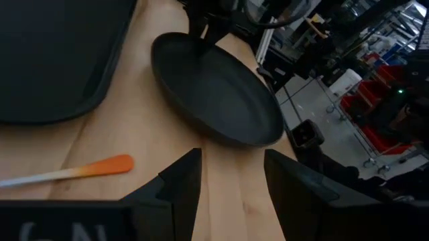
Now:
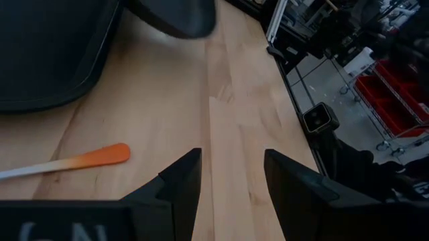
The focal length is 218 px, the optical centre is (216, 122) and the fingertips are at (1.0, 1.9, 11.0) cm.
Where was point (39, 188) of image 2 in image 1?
[50, 196]
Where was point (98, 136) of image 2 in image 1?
[104, 147]
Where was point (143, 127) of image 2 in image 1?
[144, 139]
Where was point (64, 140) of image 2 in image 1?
[73, 151]
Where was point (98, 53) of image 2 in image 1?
[106, 71]
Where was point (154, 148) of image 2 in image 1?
[154, 159]
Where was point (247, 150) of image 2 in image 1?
[240, 163]
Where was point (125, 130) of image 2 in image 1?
[128, 142]
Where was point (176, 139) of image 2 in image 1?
[174, 151]
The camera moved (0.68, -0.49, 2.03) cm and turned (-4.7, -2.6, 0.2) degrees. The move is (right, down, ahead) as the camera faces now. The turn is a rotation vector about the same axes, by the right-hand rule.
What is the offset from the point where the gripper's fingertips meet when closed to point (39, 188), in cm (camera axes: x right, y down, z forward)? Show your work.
Match in image 1: (50, 196)
Lens distortion: small
Corrected for the turn = (50, 196) rotated by (4.7, 2.6, -0.2) degrees = (69, 175)
Disparity in x = 69 - 39 = 30 px
Pixels from centre = 69 - 216 = -147 px
Depth = (focal length * move right - pixels from centre * move ahead) / disparity = (218 * 0.68 - (-147) * 2.03) / 30 = (148.24 - (-298.41)) / 30 = 446.65 / 30 = 14.9 cm
Right of the camera ≈ -12.3 cm
Down from the camera ≈ 4.6 cm
From the fingertips = (right, down, depth) - fingertips = (-12.3, 4.6, 14.9) - (1.0, 1.9, 11.0) = (-13.3, 2.7, 3.9) cm
If I closed now, would that point be between the fingertips? no
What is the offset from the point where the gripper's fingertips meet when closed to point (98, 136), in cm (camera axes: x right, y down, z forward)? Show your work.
Match in image 1: (104, 147)
Lens distortion: small
Corrected for the turn = (104, 147) rotated by (4.7, 2.6, -0.2) degrees = (117, 129)
Disparity in x = 117 - 98 = 19 px
Pixels from centre = 117 - 216 = -99 px
Depth = (focal length * move right - pixels from centre * move ahead) / disparity = (218 * 0.68 - (-99) * 2.03) / 19 = (148.24 - (-200.97)) / 19 = 349.21 / 19 = 18.4 cm
Right of the camera = (x - centre x) * depth / focal length = (98 - 216) * 18.4 / 218 = -10.0 cm
Down from the camera = (y - centre y) * depth / focal length = (136 - 122) * 18.4 / 218 = 1.2 cm
From the fingertips = (right, down, depth) - fingertips = (-10.0, 1.2, 18.4) - (1.0, 1.9, 11.0) = (-11.0, -0.7, 7.4) cm
If I closed now, would that point be between the fingertips? no
